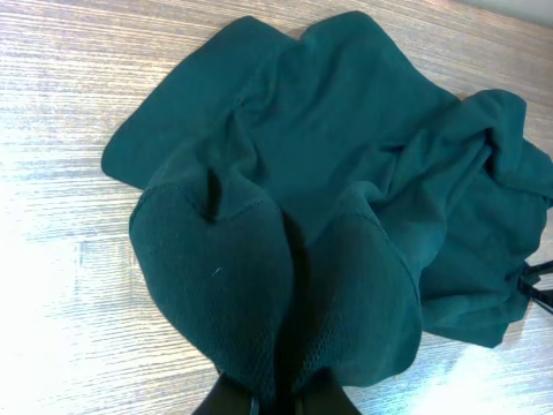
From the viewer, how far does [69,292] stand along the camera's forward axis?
261mm

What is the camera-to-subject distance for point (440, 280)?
0.366 metres

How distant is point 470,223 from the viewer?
393 millimetres

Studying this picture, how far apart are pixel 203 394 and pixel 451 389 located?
251 millimetres

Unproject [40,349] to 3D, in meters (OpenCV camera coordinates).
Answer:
(-0.157, 0.095, 0.250)

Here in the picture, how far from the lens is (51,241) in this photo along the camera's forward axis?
26.2 centimetres

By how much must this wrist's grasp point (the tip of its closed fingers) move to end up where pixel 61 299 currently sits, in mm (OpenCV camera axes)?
(-149, 29, 164)

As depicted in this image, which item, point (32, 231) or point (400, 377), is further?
point (400, 377)

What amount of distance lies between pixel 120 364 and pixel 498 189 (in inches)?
16.12

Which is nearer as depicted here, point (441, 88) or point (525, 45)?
point (441, 88)

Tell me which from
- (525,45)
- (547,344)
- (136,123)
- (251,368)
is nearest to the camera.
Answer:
(251,368)

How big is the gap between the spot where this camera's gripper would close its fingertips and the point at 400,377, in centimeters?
30.8

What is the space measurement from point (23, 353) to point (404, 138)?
0.364 meters

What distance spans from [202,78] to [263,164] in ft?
0.283

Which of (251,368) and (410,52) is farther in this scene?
(410,52)

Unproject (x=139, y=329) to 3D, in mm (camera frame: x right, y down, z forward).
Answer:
(-100, 89, 274)

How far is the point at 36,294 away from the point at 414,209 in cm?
31.5

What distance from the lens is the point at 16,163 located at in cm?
26.2

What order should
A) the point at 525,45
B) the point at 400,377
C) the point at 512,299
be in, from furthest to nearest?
the point at 525,45 > the point at 512,299 > the point at 400,377

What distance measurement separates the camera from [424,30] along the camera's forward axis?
0.436 metres

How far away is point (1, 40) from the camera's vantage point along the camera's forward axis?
0.270 m

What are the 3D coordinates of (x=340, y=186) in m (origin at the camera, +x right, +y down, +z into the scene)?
(0.059, -0.019, 0.342)

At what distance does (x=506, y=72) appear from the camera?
484 millimetres

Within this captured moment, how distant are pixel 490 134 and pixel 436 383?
10.44 inches

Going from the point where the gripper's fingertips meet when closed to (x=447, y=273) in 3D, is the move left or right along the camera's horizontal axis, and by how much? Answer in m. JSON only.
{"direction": "right", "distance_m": 0.170}

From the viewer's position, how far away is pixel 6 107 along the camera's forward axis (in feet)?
0.868

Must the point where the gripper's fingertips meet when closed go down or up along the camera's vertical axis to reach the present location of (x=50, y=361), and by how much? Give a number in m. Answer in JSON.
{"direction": "down", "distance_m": 0.069}
